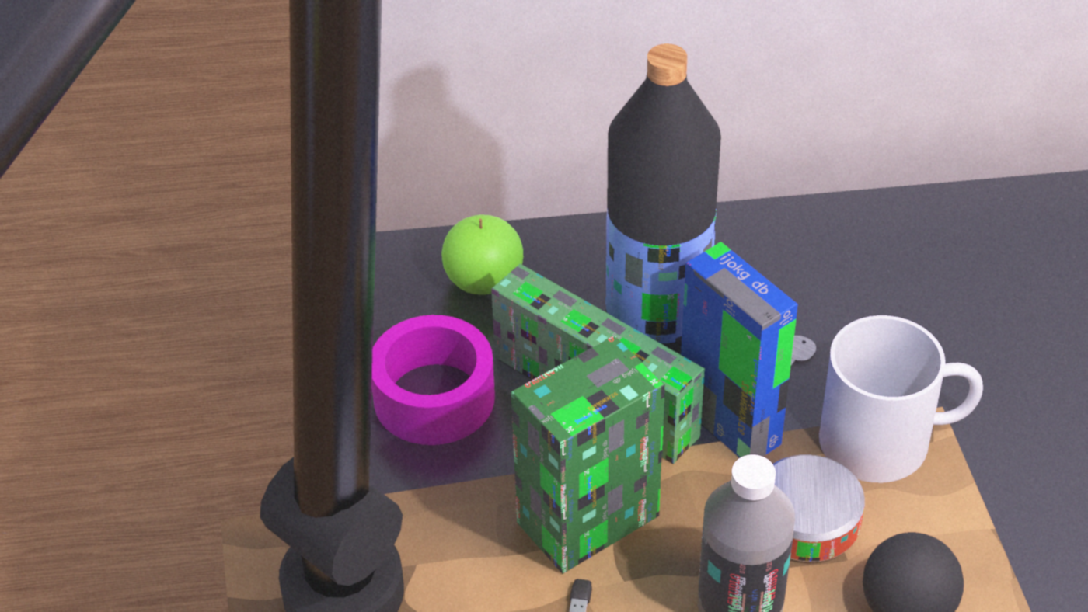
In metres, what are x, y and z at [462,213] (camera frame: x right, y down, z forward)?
(-0.087, -0.097, 2.020)

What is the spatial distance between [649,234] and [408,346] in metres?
0.242

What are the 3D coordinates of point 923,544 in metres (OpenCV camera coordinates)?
(0.279, 0.176, 1.405)

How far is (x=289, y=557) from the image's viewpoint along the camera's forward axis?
57.25 inches

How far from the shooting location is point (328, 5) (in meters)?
1.085

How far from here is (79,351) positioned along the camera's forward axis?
249.7 centimetres

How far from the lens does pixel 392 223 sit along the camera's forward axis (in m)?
2.019

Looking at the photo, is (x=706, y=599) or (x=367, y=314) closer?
(x=367, y=314)

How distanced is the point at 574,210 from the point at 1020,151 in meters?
0.480

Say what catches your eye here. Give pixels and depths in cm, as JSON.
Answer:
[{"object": "can", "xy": [821, 505], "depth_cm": 147.9}]

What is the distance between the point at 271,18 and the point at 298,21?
1.913m

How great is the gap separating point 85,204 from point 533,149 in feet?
3.163

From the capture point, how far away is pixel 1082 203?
1756mm

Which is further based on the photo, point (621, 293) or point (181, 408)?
point (181, 408)

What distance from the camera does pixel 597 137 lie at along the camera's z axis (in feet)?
6.437

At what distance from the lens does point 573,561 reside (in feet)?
4.852

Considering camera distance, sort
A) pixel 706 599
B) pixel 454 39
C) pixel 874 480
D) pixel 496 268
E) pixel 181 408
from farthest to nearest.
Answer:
pixel 181 408
pixel 454 39
pixel 496 268
pixel 874 480
pixel 706 599

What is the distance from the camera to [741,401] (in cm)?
151.0
